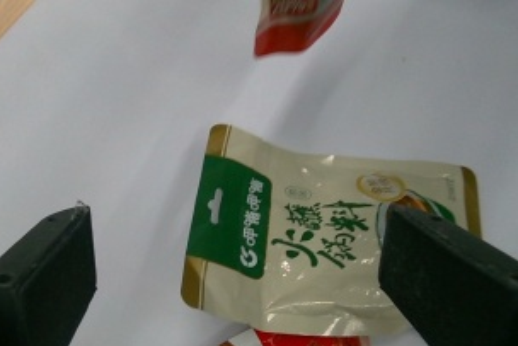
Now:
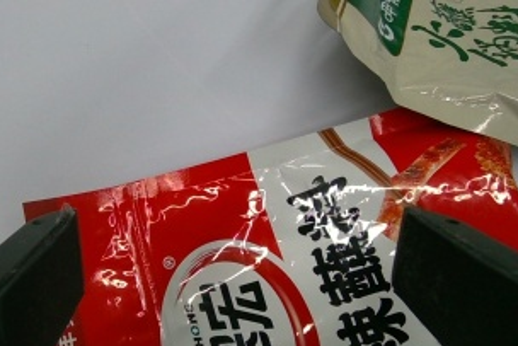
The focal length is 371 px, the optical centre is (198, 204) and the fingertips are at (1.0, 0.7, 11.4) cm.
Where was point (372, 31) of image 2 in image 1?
[234, 274]
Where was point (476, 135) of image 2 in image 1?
[329, 337]
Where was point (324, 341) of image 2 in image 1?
out of view
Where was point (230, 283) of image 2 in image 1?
out of view
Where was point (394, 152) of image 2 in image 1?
out of view
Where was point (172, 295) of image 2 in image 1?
out of view
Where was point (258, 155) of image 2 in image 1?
out of view
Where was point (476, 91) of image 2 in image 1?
[322, 300]
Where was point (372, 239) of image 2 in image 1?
out of view
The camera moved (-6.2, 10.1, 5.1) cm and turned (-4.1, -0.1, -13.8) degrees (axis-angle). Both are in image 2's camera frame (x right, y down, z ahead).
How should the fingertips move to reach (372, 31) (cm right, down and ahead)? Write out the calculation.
In image 1: (234, 274)
Lens distortion: small
Without the rotation = (234, 274) rotated by (4.1, 0.1, 13.8) degrees = (220, 254)
Parallax in y = 254 − 31 = 223 px
Pixels from centre = 254 − 204 = 50 px
Depth = (focal length × move down − pixels from centre × move ahead) / parallax = (371 × 10.1 − 50 × 5.1) / 223 = (3747.1 − 255) / 223 = 3492.1 / 223 = 15.7 cm
Right of the camera ≈ 7.5 cm
Down from the camera ≈ -7.4 cm
Offset = (right, down, depth) − fingertips = (7.5, -7.4, 15.7) − (1.0, 0.7, 11.4) = (6.5, -8.1, 4.3) cm
Would the fingertips close on that exact spot? no
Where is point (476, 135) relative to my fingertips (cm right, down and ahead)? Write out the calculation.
In image 1: (329, 337)
Lens distortion: small
Without the rotation = (329, 337) rotated by (4.1, 0.1, 13.8) degrees = (295, 335)
Parallax in y = 335 − 135 = 200 px
Pixels from centre = 335 − 204 = 131 px
Depth = (focal length × move down − pixels from centre × move ahead) / parallax = (371 × 10.1 − 131 × 5.1) / 200 = (3747.1 − 668.1) / 200 = 3079 / 200 = 15.4 cm
Right of the camera ≈ 11.7 cm
Down from the camera ≈ -2.9 cm
Offset = (right, down, depth) − fingertips = (11.7, -2.9, 15.4) − (1.0, 0.7, 11.4) = (10.7, -3.6, 4.0) cm
Would the fingertips close on that exact spot? no
